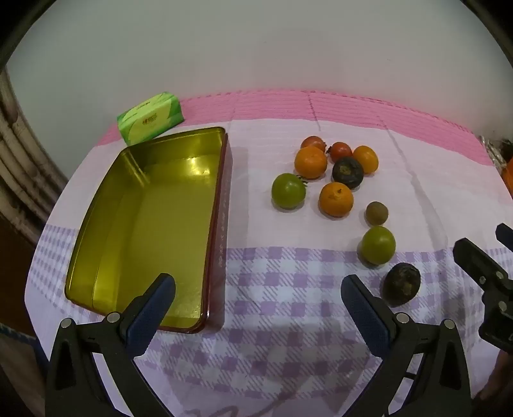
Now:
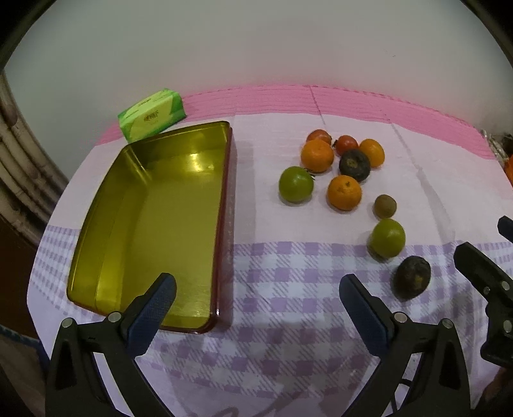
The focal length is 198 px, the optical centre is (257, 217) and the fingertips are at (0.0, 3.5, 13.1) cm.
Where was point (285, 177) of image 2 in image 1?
[277, 184]
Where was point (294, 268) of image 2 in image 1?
[284, 273]
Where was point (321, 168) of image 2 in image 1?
[314, 175]
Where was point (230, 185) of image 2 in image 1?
[224, 191]
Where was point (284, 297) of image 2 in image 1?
[273, 301]
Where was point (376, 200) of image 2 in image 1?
[368, 207]
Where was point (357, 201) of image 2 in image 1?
[349, 208]
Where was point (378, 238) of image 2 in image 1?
[368, 245]
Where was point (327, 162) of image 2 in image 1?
[320, 169]
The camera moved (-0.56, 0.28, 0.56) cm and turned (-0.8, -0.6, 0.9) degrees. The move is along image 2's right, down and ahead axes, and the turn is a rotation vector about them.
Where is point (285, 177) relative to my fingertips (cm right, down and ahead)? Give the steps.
Same point in image 1: (277, 184)
Lens distortion: small
Without the rotation = (277, 184) rotated by (0.8, 0.6, -0.9) degrees = (279, 181)
Disparity in x = 279 - 285 = -6 px, too small to triangulate
Estimated depth ~ 19.4 cm
Right of the camera = (x - centre x) * depth / focal length = (285 - 257) * 19.4 / 198 = 2.7 cm
Down from the camera = (y - centre y) * depth / focal length = (177 - 217) * 19.4 / 198 = -3.9 cm
From the fingertips = (right, down, depth) - fingertips = (2.7, -3.9, 19.4) - (0.0, 3.5, 13.1) = (2.7, -7.4, 6.3) cm
Is that point where the fingertips would close? no
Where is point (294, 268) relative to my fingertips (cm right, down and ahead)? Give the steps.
Same point in image 1: (284, 273)
Lens distortion: small
Without the rotation = (284, 273) rotated by (0.8, 0.6, -0.9) degrees = (287, 270)
Disparity in x = 287 - 294 = -7 px, too small to triangulate
Estimated depth ~ 16.6 cm
Right of the camera ~ 3.2 cm
Down from the camera ~ 4.5 cm
From the fingertips = (right, down, depth) - fingertips = (3.2, 4.5, 16.6) - (0.0, 3.5, 13.1) = (3.2, 1.0, 3.5) cm
Is that point where the fingertips would close? no
